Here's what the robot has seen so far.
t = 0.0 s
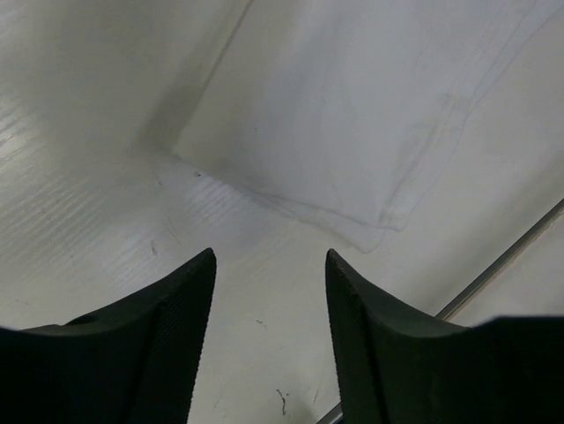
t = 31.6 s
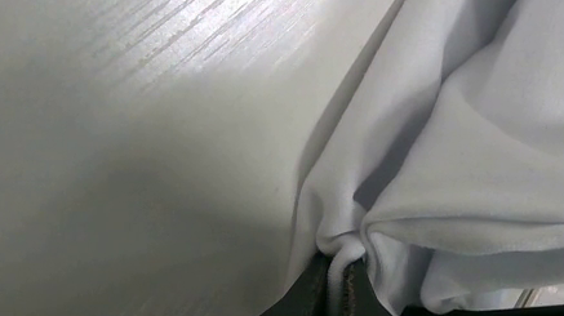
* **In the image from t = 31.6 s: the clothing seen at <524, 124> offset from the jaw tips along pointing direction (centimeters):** 3.5
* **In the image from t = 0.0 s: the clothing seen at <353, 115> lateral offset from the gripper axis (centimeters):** right 4.8
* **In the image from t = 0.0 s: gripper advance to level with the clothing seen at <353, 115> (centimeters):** 9.9
